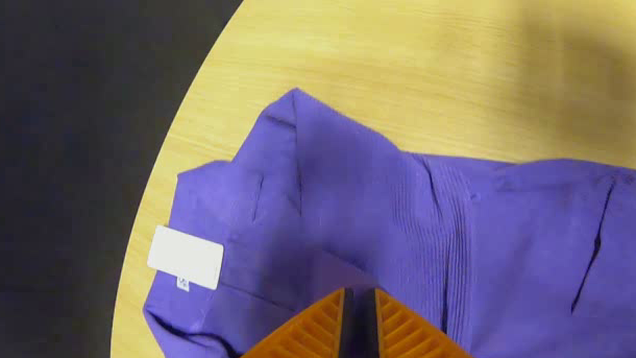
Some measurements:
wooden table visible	YES.
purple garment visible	YES.
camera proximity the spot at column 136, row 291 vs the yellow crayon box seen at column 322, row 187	Not in view.
